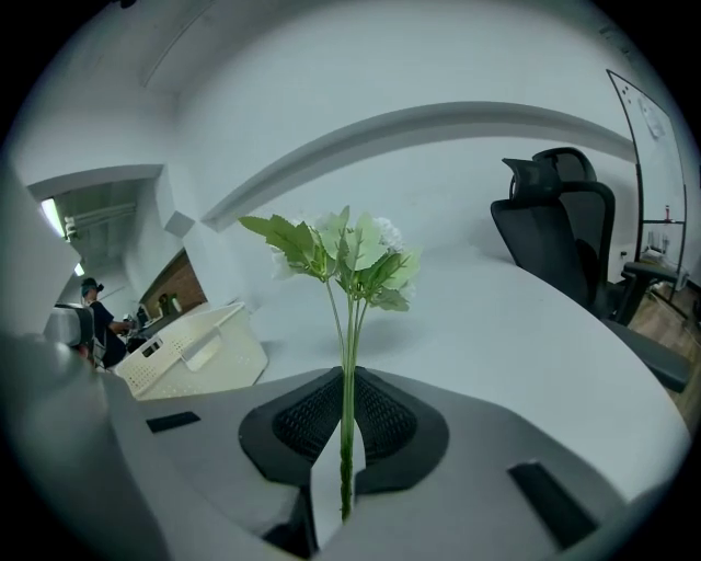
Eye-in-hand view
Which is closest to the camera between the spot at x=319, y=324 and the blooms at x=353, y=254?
blooms at x=353, y=254
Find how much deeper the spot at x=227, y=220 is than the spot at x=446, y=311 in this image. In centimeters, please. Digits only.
84.5
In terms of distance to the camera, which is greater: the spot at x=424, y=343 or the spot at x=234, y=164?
spot at x=234, y=164
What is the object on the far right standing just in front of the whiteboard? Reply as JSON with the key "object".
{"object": "black office chair"}
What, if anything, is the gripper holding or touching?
It appears to be holding the flowers by their green stems.
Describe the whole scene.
A wide fisheye view shows a white table in a room with pale walls, with a bunch of flowers upright in the middle of the picture. A cream plastic basket sits on the left, and a black office chair and a whiteboard are on the right. In the background on the left, a person in dark clothes and a cap is sitting down.
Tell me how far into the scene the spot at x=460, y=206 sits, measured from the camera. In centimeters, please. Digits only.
78.2
